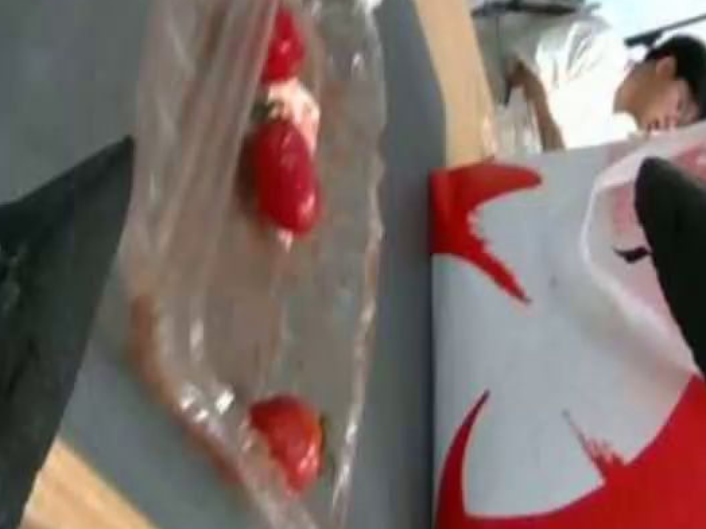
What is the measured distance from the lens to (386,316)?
371 mm

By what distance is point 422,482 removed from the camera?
396 mm

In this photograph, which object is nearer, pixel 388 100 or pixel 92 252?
pixel 92 252

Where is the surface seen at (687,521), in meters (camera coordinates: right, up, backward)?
(0.154, -0.088, -0.316)

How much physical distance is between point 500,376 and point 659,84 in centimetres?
220.4

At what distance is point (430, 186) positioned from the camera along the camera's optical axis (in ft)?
1.640

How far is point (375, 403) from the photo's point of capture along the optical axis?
13.32 inches

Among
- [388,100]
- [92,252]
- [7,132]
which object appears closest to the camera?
[92,252]

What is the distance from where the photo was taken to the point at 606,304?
0.328m

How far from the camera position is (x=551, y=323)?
1.232 ft

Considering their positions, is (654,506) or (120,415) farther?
(654,506)

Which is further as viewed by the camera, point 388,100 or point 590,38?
point 590,38

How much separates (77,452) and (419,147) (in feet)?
1.197

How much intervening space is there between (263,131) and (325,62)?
7.9 cm

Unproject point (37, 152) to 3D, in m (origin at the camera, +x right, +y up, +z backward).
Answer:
(-0.075, 0.020, -0.150)

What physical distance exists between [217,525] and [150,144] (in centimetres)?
8.9

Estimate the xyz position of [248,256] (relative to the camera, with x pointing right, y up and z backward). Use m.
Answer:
(-0.036, 0.002, -0.222)

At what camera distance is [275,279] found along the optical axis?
23.5 cm

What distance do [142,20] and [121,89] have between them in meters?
0.022

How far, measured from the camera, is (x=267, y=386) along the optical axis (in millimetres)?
221

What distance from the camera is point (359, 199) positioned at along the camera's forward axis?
0.266 metres

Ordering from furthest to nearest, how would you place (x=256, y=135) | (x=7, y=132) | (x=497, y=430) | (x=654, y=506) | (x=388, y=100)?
(x=388, y=100), (x=497, y=430), (x=654, y=506), (x=256, y=135), (x=7, y=132)

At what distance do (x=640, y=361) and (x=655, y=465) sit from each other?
0.038 metres
